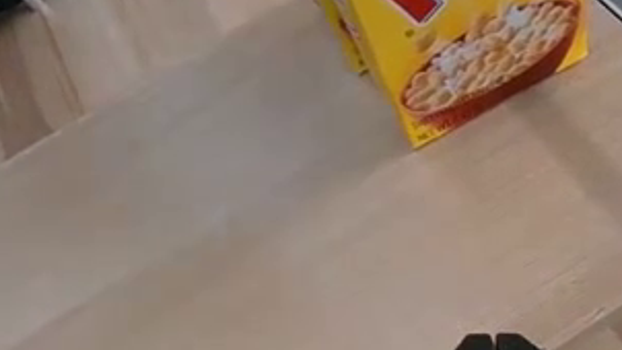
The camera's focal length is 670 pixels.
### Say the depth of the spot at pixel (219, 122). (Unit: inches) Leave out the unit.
11.1

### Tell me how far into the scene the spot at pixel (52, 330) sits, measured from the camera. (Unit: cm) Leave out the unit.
25.4

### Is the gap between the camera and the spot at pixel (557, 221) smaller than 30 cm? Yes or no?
Yes.

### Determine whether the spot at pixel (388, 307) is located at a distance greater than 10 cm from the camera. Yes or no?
Yes.

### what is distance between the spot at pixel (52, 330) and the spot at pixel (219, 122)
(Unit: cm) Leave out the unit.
9.9

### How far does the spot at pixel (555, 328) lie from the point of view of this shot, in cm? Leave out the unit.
18.7

